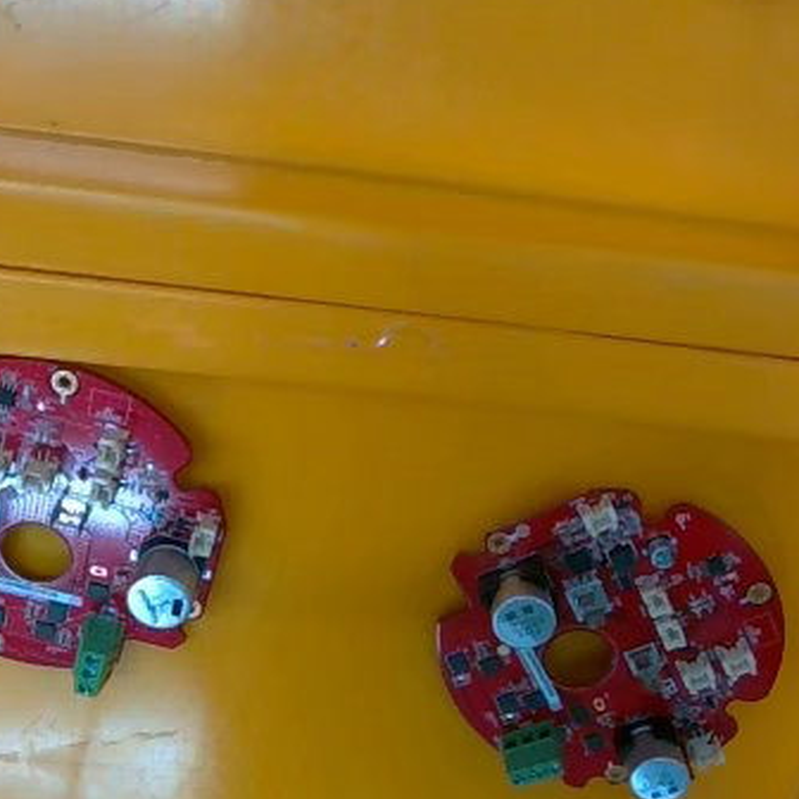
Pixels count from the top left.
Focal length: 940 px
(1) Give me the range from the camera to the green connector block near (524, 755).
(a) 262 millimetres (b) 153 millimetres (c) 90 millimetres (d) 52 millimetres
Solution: a
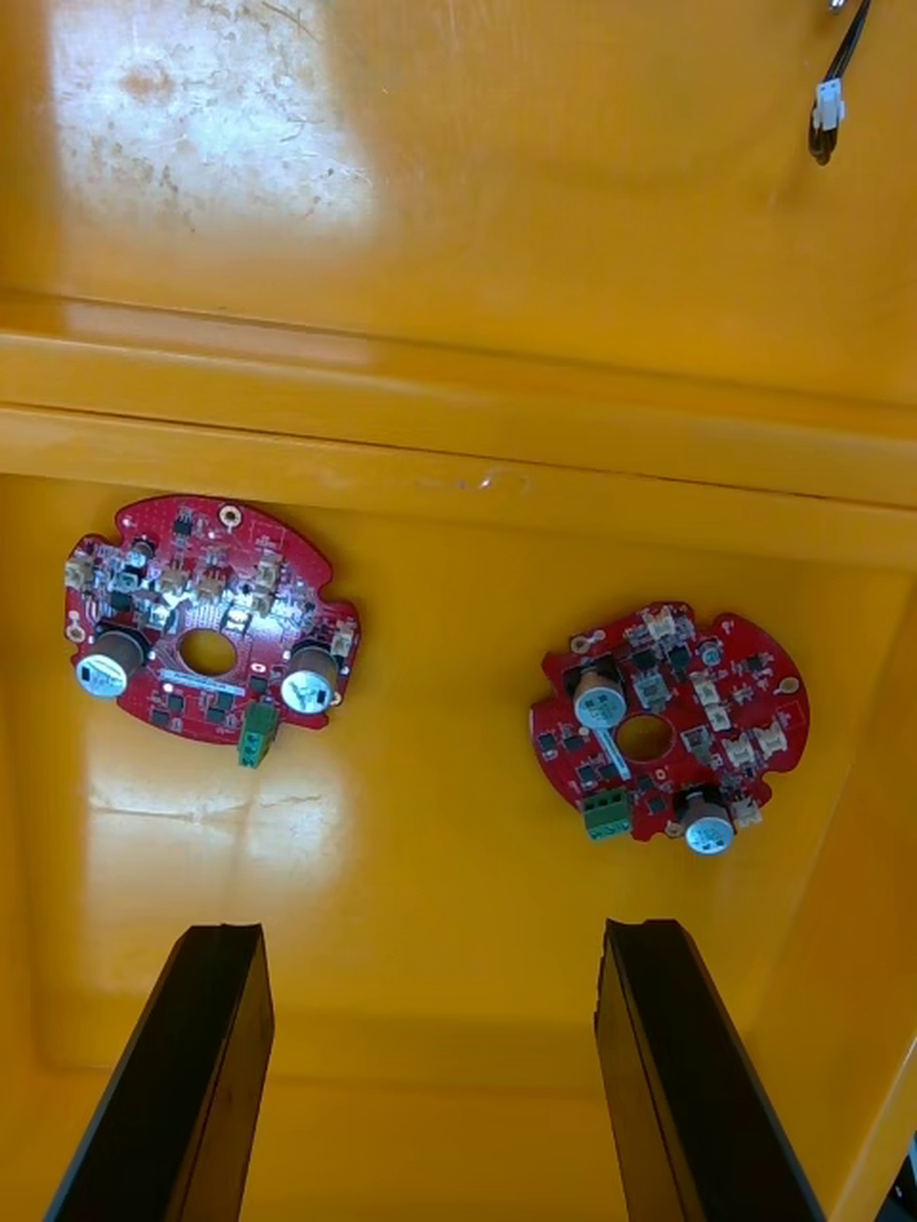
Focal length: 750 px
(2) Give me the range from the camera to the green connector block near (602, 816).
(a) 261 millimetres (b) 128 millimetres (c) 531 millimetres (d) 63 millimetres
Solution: a
